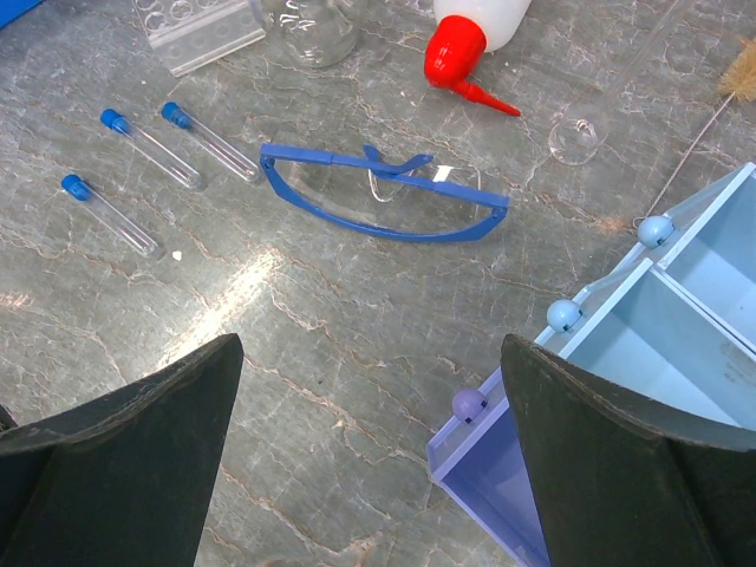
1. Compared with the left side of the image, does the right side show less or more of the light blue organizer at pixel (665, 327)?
more
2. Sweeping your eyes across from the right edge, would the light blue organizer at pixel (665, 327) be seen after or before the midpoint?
before
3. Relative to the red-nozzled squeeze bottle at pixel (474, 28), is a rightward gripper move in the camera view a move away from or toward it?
toward
